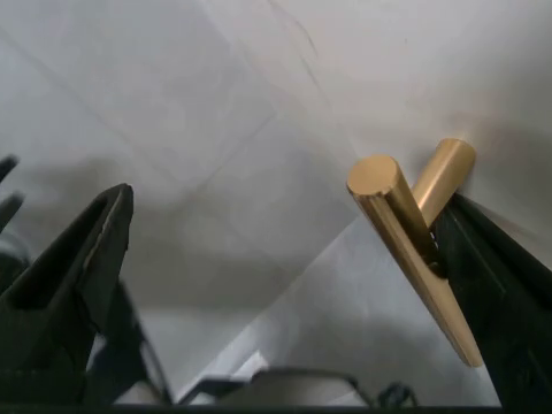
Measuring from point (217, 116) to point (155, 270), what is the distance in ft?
1.057

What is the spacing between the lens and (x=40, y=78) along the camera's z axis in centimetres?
43.4

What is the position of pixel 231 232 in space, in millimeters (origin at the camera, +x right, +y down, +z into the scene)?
(-87, 50, 724)

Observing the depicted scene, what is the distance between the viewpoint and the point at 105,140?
1.684ft

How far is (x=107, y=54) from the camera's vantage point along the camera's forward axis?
0.446 m

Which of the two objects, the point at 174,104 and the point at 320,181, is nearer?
the point at 174,104

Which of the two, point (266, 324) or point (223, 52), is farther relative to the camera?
point (266, 324)

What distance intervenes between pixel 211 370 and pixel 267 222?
1.477ft

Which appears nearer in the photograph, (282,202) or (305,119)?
(305,119)

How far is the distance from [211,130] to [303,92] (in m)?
0.192

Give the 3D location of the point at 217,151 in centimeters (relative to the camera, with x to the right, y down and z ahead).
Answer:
(-9.4, -8.9, 59.7)

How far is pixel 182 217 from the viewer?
25.70 inches

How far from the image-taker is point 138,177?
570 millimetres

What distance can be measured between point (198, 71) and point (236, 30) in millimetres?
89

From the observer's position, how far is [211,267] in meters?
0.755

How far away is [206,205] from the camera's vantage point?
2.158ft

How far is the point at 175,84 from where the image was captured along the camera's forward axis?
502 millimetres

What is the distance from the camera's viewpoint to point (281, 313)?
900 mm

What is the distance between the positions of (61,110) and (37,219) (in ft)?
0.567

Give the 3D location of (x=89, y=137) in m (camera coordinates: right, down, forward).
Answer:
(-0.259, -0.096, 0.501)

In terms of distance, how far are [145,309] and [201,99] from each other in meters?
0.444
